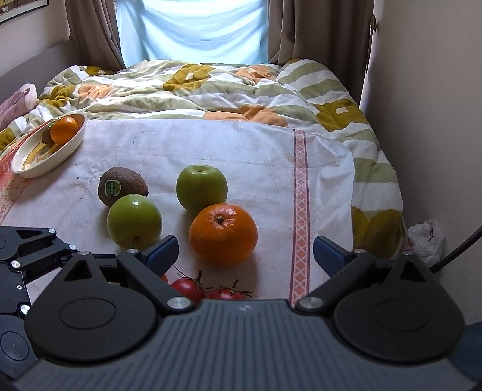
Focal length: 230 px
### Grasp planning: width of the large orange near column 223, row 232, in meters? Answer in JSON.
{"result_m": 0.057}

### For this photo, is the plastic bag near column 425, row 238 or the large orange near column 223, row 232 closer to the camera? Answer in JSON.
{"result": "large orange"}

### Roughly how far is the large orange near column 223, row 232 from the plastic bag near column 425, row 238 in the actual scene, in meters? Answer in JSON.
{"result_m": 0.649}

